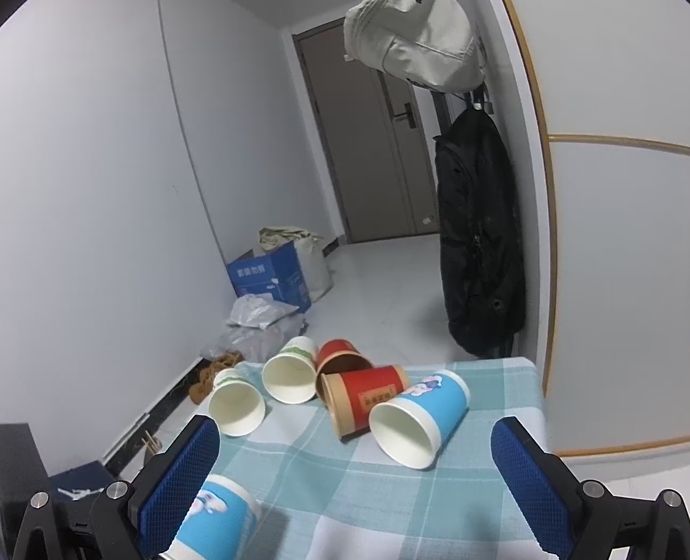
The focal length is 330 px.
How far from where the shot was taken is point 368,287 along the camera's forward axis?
6.017ft

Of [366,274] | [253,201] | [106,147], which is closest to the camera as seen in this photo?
[106,147]

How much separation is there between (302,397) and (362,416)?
0.403 feet

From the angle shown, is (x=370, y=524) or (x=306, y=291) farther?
(x=306, y=291)

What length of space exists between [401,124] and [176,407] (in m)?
2.397

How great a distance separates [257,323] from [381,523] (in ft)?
4.092

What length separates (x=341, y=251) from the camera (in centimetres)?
271.0

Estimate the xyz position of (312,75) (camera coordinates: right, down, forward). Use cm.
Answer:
(-28.2, -175.8, 238.0)

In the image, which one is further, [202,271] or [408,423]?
[202,271]

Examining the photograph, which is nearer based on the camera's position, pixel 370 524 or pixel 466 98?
pixel 370 524

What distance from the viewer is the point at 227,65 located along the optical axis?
164.1 centimetres

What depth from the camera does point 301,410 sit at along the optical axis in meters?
0.374

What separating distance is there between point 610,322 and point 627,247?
0.112 m

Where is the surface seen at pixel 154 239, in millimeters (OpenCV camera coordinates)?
(-796, -194, 1197)

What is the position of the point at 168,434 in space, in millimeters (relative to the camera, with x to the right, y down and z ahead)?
(-678, 559, 999)

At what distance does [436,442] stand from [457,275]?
0.378 metres

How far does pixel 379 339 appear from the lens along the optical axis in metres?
1.297

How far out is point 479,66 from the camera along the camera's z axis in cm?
38.8

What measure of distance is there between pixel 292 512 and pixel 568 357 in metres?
0.422

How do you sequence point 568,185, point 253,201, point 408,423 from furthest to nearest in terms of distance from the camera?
point 253,201, point 568,185, point 408,423

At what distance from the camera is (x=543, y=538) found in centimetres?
5.3

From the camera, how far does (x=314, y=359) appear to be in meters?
0.399

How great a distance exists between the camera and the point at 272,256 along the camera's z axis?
1493mm
